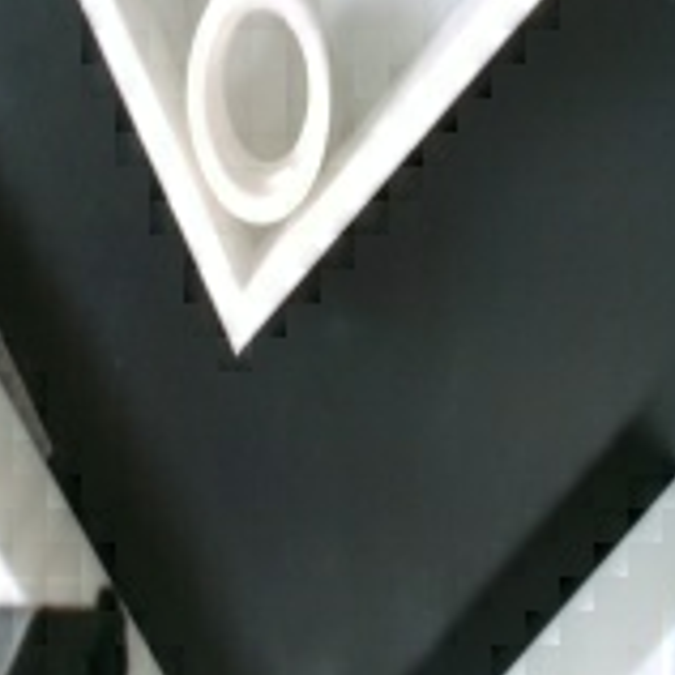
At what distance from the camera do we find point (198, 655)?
21.3 cm

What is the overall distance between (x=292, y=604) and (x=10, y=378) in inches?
3.53

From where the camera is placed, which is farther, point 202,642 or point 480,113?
point 202,642

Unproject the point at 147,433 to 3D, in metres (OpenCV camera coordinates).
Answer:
(-0.056, 0.016, 0.200)

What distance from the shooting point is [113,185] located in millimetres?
187

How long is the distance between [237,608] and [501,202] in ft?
0.35

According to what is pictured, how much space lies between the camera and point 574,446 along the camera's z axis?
20.0 cm

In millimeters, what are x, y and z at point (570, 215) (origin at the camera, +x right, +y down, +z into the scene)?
(65, -19, 187)

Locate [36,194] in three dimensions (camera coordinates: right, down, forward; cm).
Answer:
(-8.2, -2.2, 18.7)

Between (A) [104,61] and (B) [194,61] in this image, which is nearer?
(B) [194,61]

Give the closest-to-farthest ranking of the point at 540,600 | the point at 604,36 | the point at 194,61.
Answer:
the point at 194,61, the point at 604,36, the point at 540,600

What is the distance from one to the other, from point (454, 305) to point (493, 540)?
44 mm

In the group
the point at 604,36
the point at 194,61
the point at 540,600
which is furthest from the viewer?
the point at 540,600

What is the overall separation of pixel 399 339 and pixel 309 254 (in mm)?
46

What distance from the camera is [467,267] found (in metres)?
0.19

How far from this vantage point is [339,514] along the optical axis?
8.08 inches

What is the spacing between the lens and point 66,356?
196 millimetres

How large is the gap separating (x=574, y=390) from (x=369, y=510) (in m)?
0.06

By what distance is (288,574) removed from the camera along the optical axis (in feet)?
0.69

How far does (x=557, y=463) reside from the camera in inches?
7.91

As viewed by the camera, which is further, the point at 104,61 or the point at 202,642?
the point at 202,642

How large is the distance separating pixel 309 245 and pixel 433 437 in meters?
0.06

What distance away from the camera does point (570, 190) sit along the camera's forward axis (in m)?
0.19
